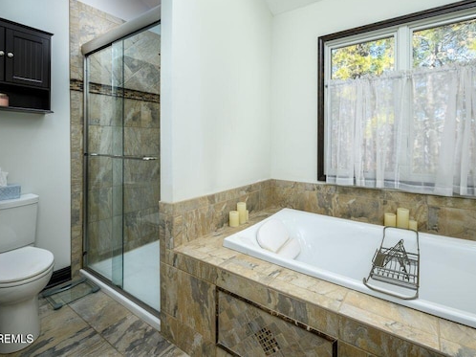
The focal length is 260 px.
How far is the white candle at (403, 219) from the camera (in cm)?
184.1
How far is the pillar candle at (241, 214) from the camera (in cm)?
203.9
